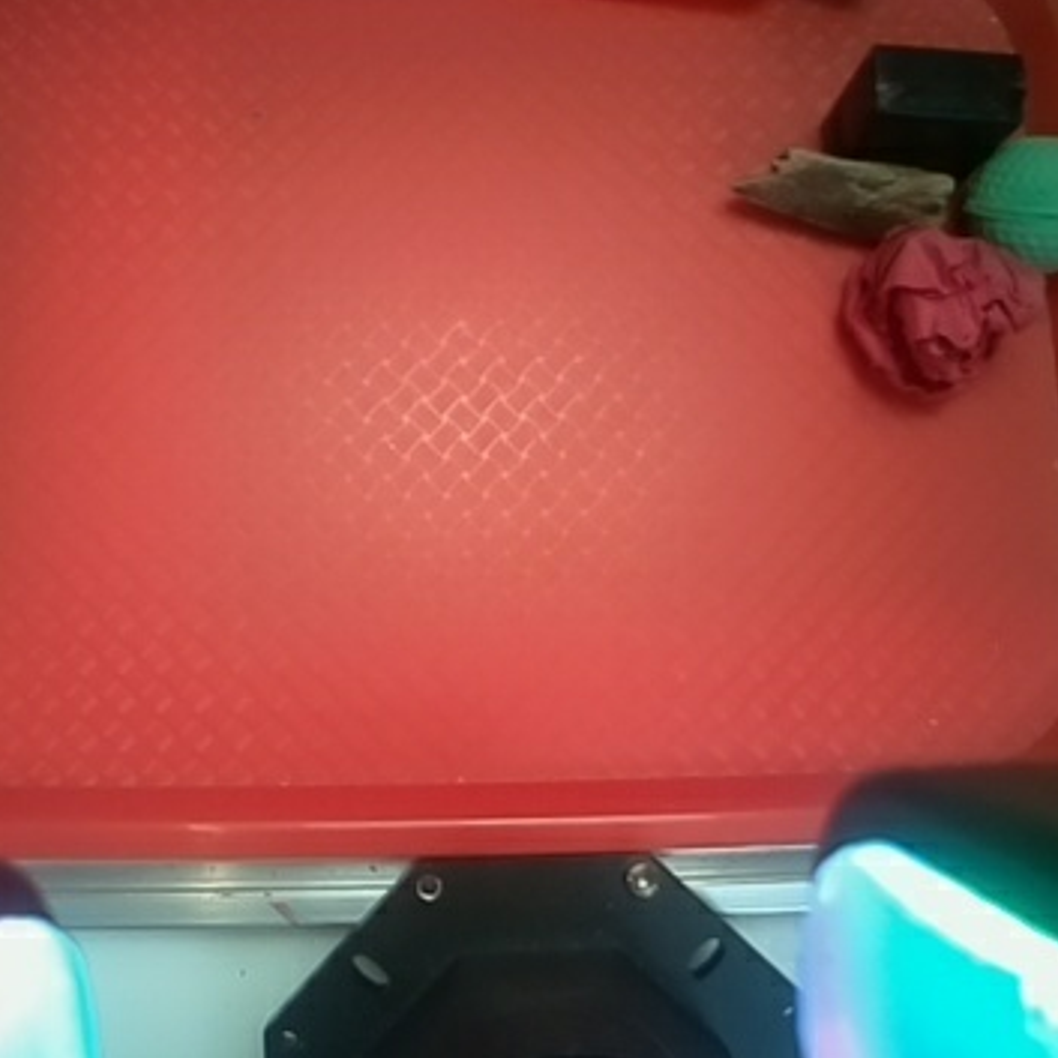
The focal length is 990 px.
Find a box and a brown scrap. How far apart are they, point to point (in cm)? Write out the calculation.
Box: pixel (924, 106), depth ≈ 27.3 cm
Brown scrap: pixel (843, 193), depth ≈ 29.5 cm
Offset in the image plane ≈ 2.4 cm
Depth offset = 29.5 - 27.3 = 2.2 cm
Straight-line distance = √(offset in the image plane² + depth offset²) = √(2.4² + 2.2²) = 3.3 cm
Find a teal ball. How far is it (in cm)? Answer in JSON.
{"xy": [1038, 199], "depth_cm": 27.6}
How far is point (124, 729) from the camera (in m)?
0.295
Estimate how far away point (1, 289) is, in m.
0.307
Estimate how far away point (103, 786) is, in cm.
29.3
